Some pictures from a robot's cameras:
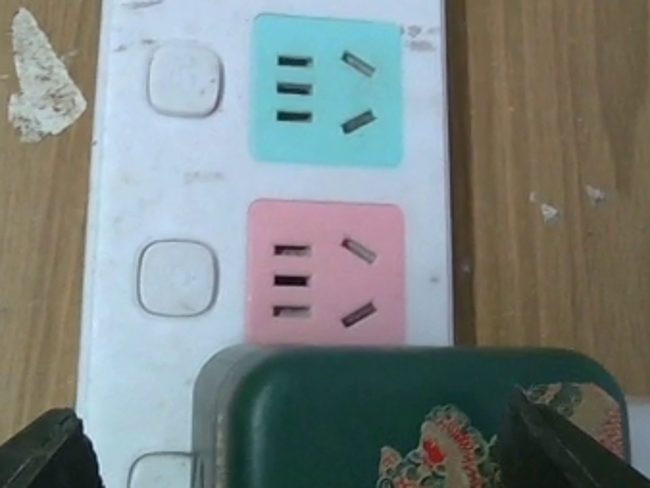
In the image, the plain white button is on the left.
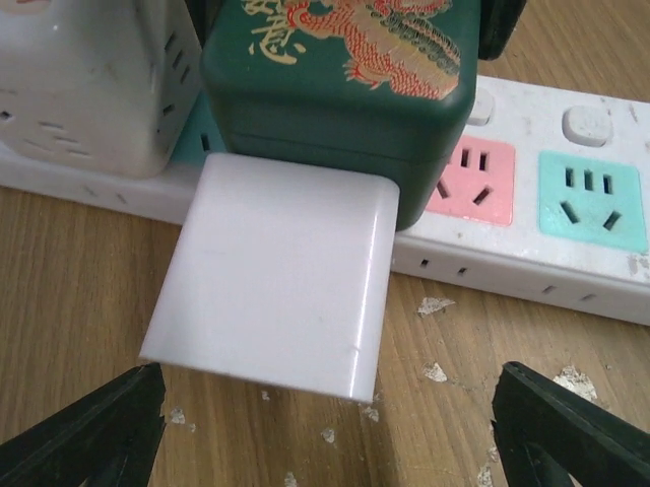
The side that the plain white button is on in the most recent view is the right.
